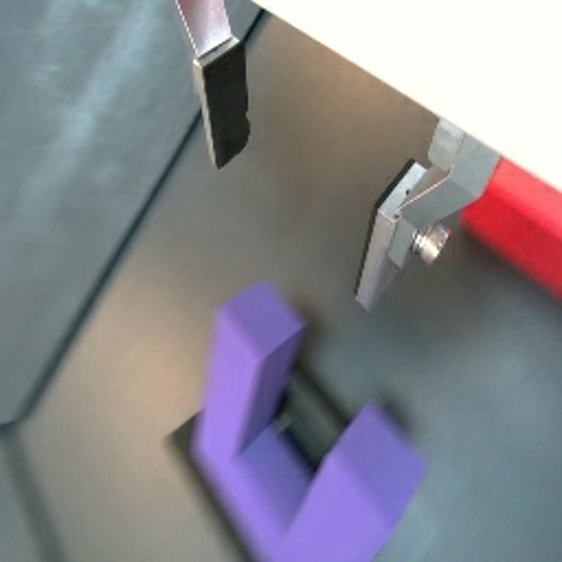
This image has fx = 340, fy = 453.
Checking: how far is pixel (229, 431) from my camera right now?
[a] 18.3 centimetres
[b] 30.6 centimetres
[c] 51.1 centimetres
a
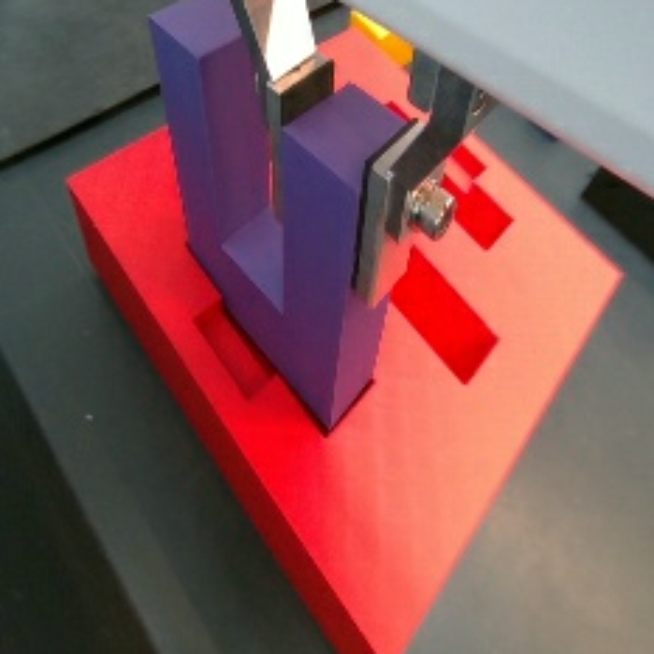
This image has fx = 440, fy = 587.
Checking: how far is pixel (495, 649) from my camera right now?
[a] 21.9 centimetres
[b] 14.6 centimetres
a
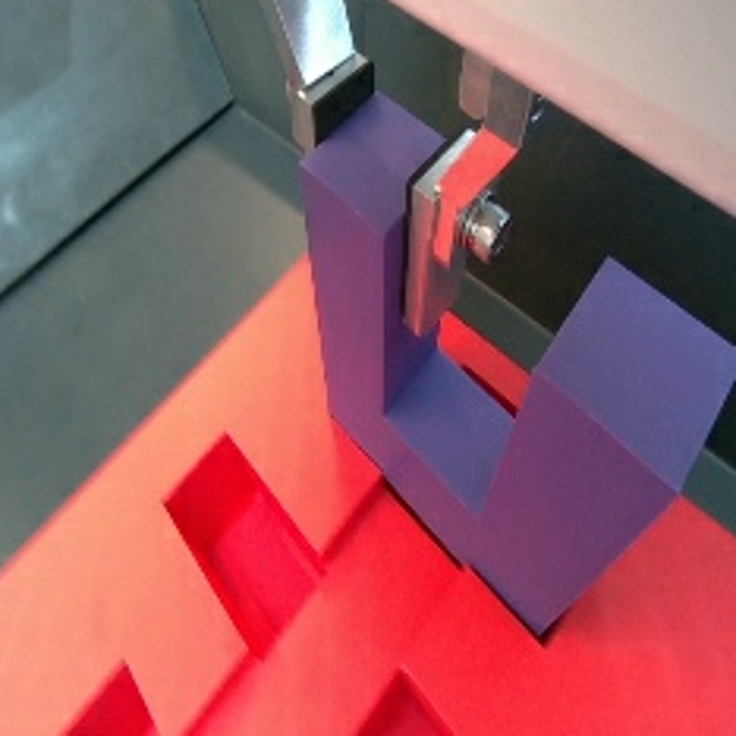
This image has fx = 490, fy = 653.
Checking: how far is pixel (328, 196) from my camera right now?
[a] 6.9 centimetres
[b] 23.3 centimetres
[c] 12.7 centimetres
c
